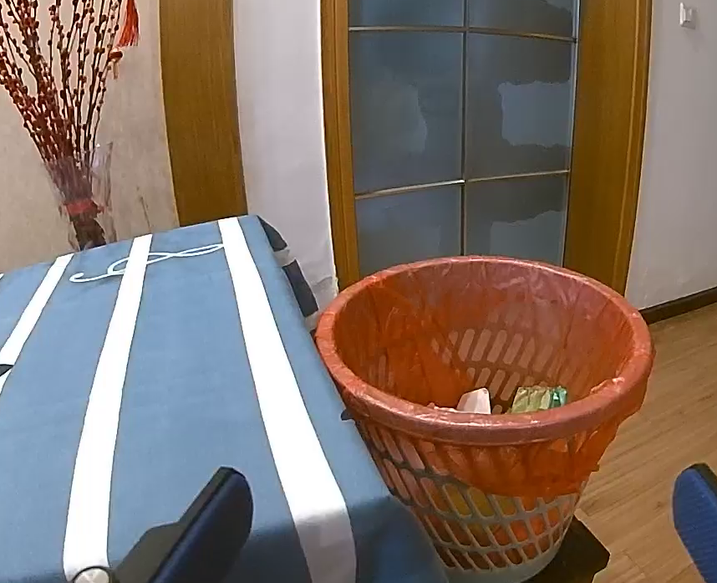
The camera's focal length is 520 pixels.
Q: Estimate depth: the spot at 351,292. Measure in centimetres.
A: 49.0 centimeters
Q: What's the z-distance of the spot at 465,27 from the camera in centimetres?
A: 144.5 centimeters
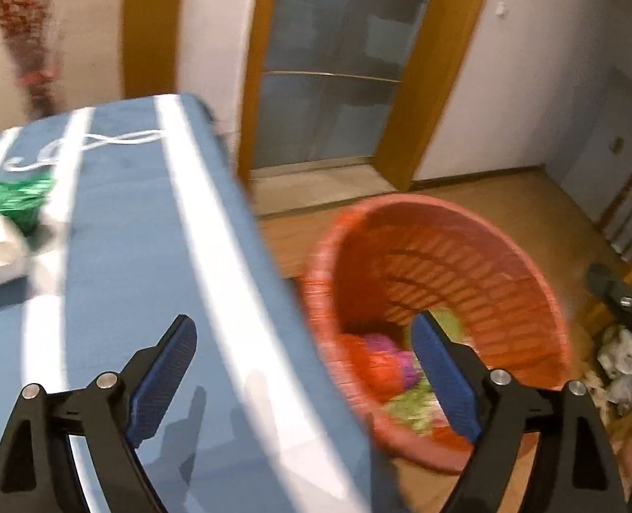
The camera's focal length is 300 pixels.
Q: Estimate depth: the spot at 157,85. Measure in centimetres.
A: 64.8 centimeters
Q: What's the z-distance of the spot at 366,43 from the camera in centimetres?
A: 114.8 centimeters
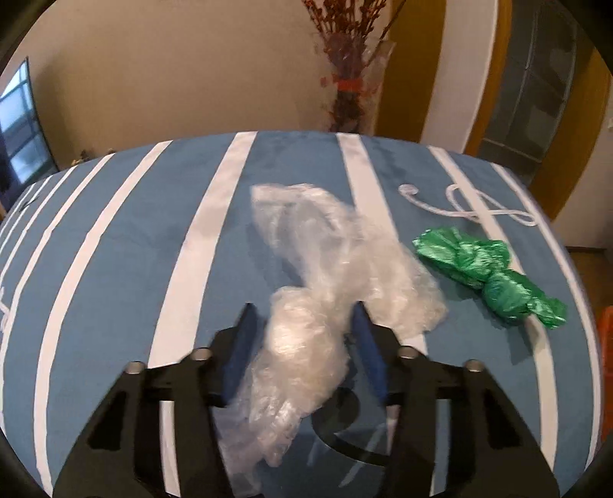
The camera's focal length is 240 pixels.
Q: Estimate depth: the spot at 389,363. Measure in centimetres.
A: 7.2 centimeters
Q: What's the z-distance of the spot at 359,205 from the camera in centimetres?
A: 18.9 centimeters
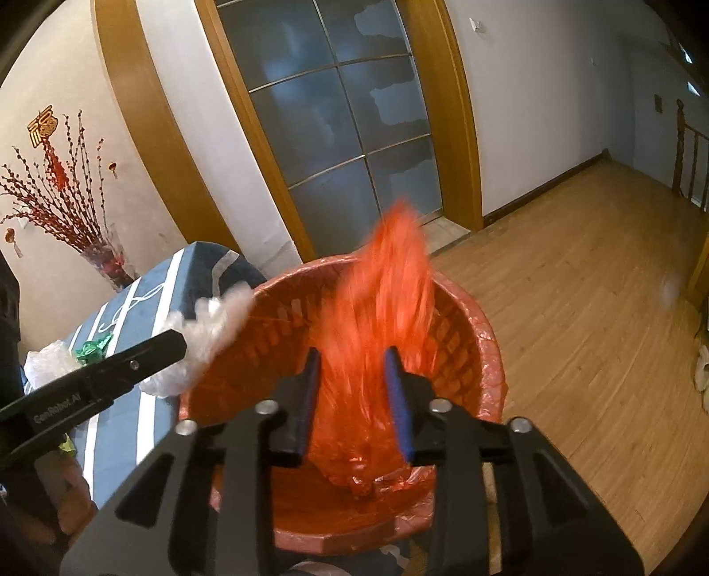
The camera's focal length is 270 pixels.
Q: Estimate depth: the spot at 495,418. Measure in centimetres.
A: 13.2 centimeters
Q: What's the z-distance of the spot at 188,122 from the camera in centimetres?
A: 65.0 centimeters
